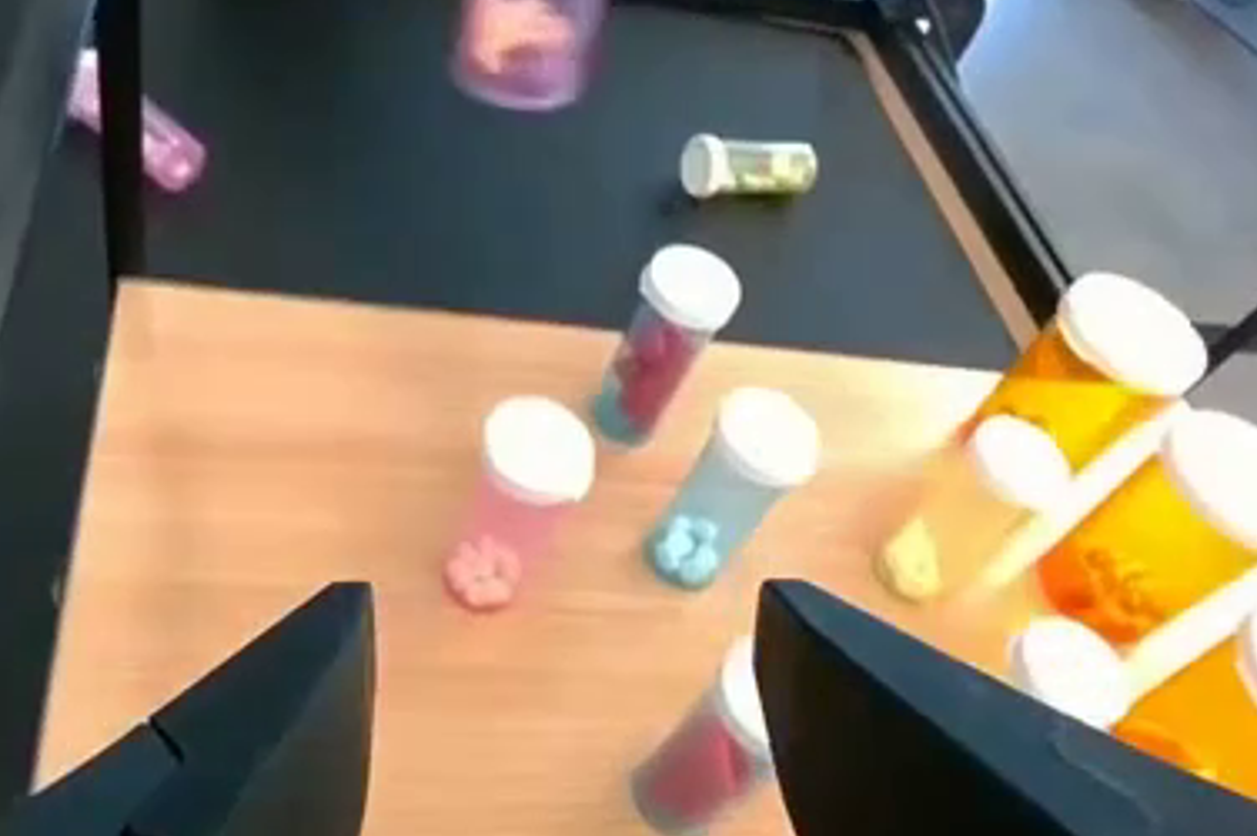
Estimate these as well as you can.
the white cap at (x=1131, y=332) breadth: 4.5 centimetres
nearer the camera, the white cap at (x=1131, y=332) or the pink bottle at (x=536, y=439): The pink bottle
